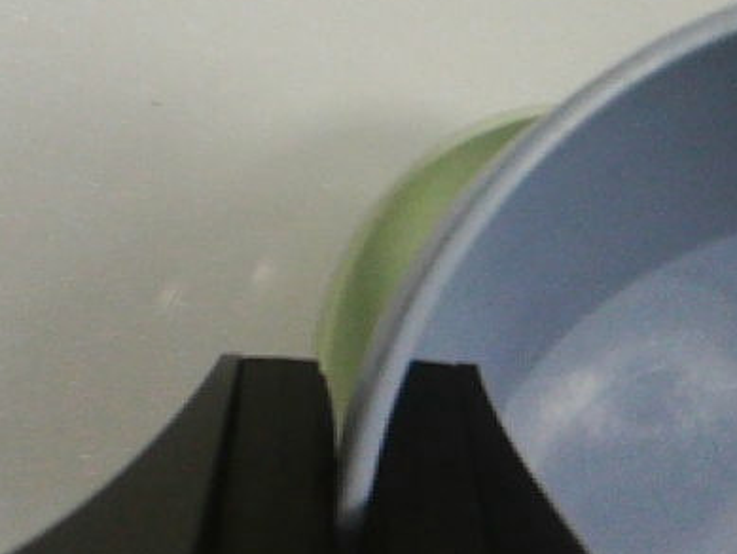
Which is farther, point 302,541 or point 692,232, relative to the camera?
point 692,232

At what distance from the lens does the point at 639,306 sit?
0.158 meters

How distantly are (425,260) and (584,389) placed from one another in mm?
48

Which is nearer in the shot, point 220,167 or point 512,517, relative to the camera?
point 512,517

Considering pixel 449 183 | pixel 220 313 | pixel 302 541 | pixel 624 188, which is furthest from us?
pixel 220 313

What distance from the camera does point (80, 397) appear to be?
25.0 cm

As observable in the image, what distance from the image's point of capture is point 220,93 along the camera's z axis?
0.265 metres

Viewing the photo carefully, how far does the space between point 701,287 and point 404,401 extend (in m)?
0.076

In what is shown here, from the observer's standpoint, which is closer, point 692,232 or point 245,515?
point 245,515

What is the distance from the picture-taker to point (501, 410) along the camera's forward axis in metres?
0.155

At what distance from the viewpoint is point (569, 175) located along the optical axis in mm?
135

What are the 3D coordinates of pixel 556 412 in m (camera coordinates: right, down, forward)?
(0.031, 0.022, 0.158)

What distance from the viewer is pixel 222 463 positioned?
9.1cm

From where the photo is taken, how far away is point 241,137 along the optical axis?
0.266 m

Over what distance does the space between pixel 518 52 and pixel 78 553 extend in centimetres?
24.7

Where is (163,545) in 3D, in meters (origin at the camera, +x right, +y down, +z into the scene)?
(-0.016, 0.021, 0.075)

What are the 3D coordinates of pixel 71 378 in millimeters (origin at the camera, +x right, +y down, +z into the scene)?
(-79, 27, 249)

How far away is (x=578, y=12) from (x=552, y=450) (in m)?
0.186

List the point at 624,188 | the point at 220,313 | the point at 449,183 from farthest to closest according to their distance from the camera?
the point at 220,313 → the point at 449,183 → the point at 624,188

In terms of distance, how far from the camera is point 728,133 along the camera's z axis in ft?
0.462

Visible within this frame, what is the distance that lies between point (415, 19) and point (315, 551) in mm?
227

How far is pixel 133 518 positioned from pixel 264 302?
187mm

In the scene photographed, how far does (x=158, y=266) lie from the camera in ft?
0.844
